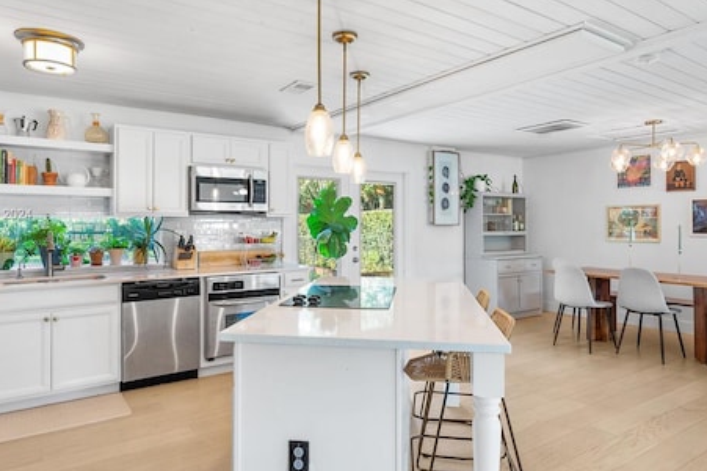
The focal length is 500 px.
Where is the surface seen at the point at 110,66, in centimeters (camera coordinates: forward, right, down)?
(327, -163, -113)

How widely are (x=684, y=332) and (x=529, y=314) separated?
1.76 m

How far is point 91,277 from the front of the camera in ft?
13.0

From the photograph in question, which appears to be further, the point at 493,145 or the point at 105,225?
the point at 493,145

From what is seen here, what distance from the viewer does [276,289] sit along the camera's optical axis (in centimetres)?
461

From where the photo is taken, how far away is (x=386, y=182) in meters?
6.34

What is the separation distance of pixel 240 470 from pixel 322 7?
2.09 meters

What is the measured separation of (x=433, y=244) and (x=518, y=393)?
2.99m

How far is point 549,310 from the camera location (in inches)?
294

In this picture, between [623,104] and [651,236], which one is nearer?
[623,104]

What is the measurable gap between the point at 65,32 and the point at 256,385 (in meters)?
2.19

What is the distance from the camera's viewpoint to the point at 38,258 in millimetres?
4017

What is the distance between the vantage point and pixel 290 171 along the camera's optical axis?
16.7ft

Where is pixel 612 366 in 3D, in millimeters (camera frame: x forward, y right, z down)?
(4652, 2318, 1168)

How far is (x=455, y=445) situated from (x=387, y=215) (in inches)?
145

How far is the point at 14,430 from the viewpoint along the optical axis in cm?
318

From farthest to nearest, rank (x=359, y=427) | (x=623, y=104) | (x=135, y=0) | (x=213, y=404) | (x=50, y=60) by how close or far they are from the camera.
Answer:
(x=623, y=104)
(x=213, y=404)
(x=50, y=60)
(x=135, y=0)
(x=359, y=427)

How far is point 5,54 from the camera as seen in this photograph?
2.98m

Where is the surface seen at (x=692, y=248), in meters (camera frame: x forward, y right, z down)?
(5.91, 3.87, 0.14)

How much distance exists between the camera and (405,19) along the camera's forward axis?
8.34ft

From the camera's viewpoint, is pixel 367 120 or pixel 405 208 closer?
pixel 367 120

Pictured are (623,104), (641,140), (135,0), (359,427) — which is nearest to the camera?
(359,427)

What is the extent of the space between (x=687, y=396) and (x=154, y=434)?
3801mm
